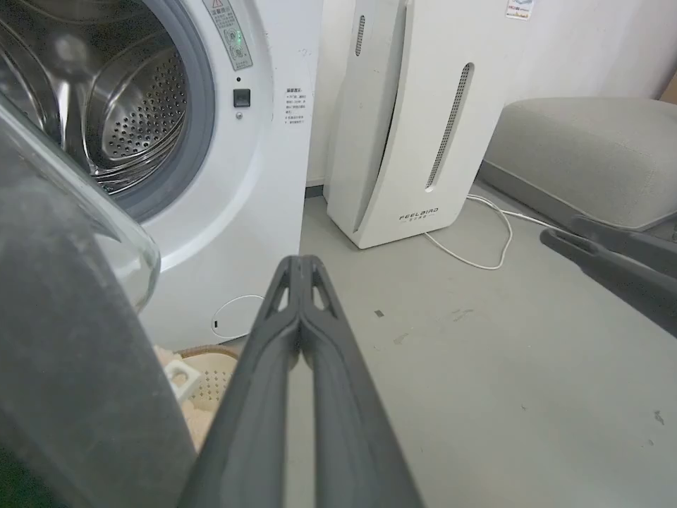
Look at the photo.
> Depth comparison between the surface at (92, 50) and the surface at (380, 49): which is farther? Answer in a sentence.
Between the surface at (92, 50) and the surface at (380, 49), the more distant from the lens is the surface at (380, 49).
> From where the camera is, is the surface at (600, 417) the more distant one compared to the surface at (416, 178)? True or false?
False.
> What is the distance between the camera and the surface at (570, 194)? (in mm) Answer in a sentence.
The estimated depth of the surface at (570, 194) from the camera is 1230 mm.
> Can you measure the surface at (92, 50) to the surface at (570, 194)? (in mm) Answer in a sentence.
The distance from the surface at (92, 50) to the surface at (570, 194) is 1431 mm.
